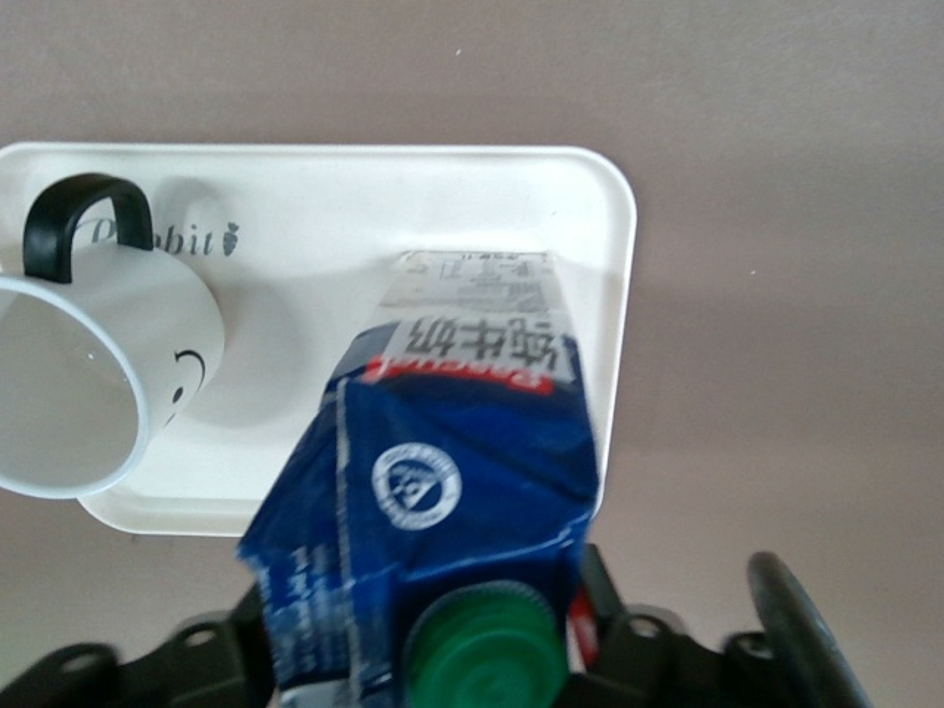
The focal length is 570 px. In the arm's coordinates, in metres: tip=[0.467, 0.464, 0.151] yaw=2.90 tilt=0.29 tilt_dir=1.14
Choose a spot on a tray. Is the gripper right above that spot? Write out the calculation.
Tray: pixel (590, 221)
Where the gripper would land: (466, 358)
Offset right in the picture ≈ 0.061 m
Offset up in the picture ≈ 0.072 m
Picture right, in the arm's axes = (cos(yaw), sin(yaw)) = (cos(2.90), sin(2.90)) = (-0.971, 0.239)
Picture up, in the arm's axes = (-sin(yaw), cos(yaw)) = (-0.239, -0.971)
Move = offset right × picture right + offset up × picture up = 0.061 × (-0.971, 0.239) + 0.072 × (-0.239, -0.971) = (-0.076, -0.055) m
Target = tip + move = (0.467, 0.464) + (-0.076, -0.055) = (0.391, 0.409) m
Distance to move = √((-0.076)² + (-0.055)²) = 0.094 m
Lined up (within 0.02 m)? 0.094 ≥ 0.02, so no
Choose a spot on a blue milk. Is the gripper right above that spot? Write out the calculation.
Blue milk: pixel (444, 444)
Where the gripper would land: (466, 358)
Offset right in the picture ≈ 0.007 m, ignoring height (the point only appears left of the landing spot because of the viewpoint)
Offset up in the picture ≈ 0.063 m, ignoring height (the point only appears below the landing spot because of the viewpoint)
Picture right, in the arm's axes = (cos(yaw), sin(yaw)) = (cos(2.90), sin(2.90)) = (-0.971, 0.239)
Picture up, in the arm's axes = (-sin(yaw), cos(yaw)) = (-0.239, -0.971)
Move = offset right × picture right + offset up × picture up = 0.007 × (-0.971, 0.239) + 0.063 × (-0.239, -0.971) = (-0.022, -0.059) m
Target = tip + move = (0.467, 0.464) + (-0.022, -0.059) = (0.445, 0.405) m
Distance to move = √((-0.022)² + (-0.059)²) = 0.063 m
Lined up (within 0.02 m)? 0.063 ≥ 0.02, so no
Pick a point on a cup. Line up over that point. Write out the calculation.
Cup: pixel (89, 384)
Where the gripper would land: (466, 358)
Offset right in the picture ≈ -0.188 m
Offset up in the picture ≈ -0.002 m
Picture right, in the arm's axes = (cos(yaw), sin(yaw)) = (cos(2.90), sin(2.90)) = (-0.971, 0.239)
Picture up, in the arm's axes = (-sin(yaw), cos(yaw)) = (-0.239, -0.971)
Move = offset right × picture right + offset up × picture up = -0.188 × (-0.971, 0.239) + (-0.002) × (-0.239, -0.971) = (0.183, -0.043) m
Target = tip + move = (0.467, 0.464) + (0.183, -0.043) = (0.650, 0.421) m
Distance to move = √(0.183² + (-0.043)²) = 0.188 m
Lined up before the move (within 0.02 m)? 0.188 ≥ 0.02, so no
